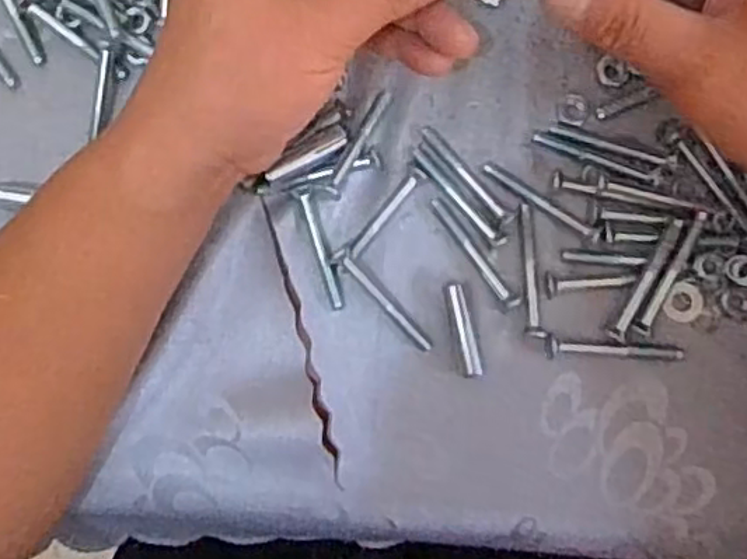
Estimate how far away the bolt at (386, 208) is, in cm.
36.1
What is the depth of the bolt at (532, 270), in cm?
35.6
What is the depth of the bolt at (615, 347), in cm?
35.0
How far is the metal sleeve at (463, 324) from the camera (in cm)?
35.4
